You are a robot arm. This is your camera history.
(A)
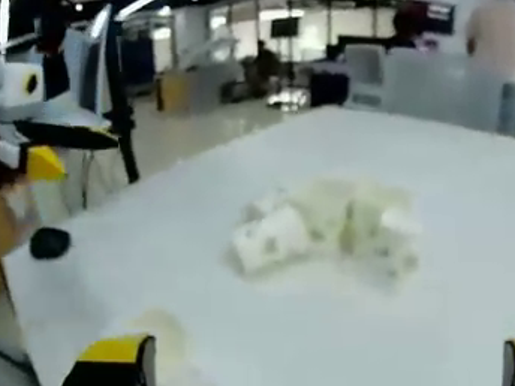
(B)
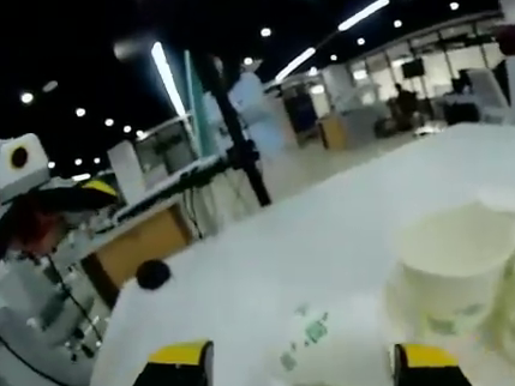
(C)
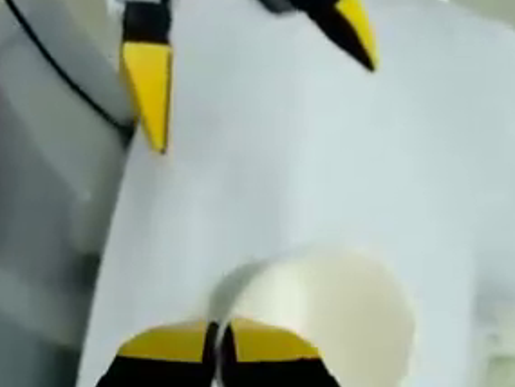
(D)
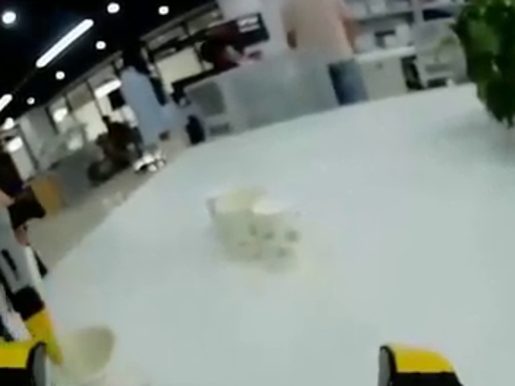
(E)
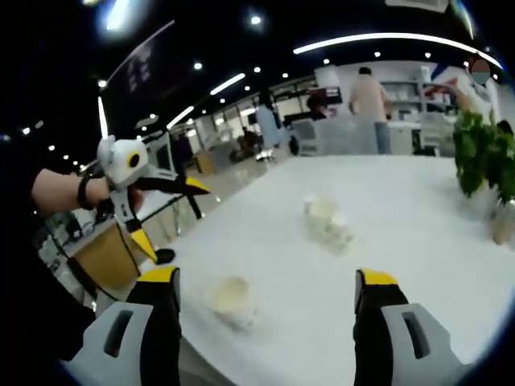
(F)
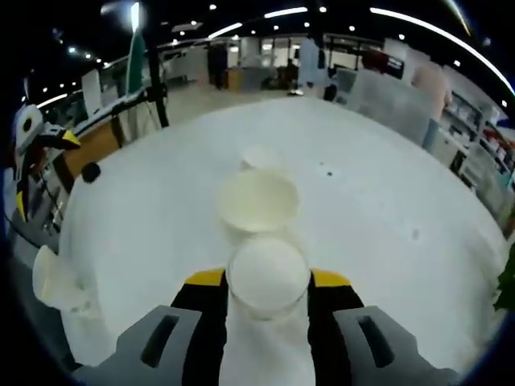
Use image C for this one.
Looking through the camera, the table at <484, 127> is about 17 inches away.
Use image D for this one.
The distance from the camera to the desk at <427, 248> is 13 inches.
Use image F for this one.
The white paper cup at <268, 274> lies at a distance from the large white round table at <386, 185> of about 13 inches.
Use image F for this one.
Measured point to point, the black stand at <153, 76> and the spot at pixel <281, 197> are 27 inches apart.
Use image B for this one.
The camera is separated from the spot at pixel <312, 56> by 205 inches.
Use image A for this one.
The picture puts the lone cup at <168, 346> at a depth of 8 inches.
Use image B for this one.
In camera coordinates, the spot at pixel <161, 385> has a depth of 3 inches.
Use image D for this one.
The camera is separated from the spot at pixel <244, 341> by 12 inches.
